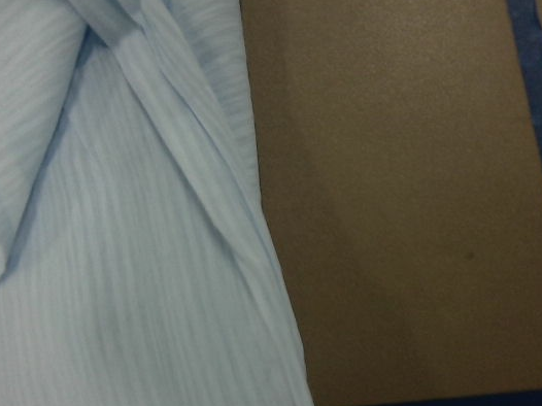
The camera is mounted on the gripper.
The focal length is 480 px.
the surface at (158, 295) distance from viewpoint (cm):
18.2
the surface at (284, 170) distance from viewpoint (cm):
18.4
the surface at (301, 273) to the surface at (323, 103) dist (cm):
6.6
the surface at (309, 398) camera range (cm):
16.8
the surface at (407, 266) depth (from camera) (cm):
17.0
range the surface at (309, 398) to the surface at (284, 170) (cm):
8.4
